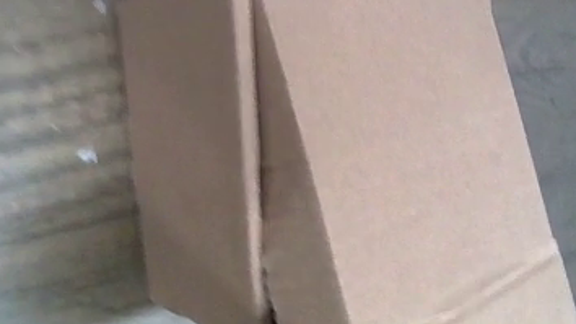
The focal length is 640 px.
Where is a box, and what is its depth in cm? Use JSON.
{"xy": [340, 197], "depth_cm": 15.8}
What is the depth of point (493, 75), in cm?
20.7
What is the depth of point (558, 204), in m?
0.381
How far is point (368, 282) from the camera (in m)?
0.158
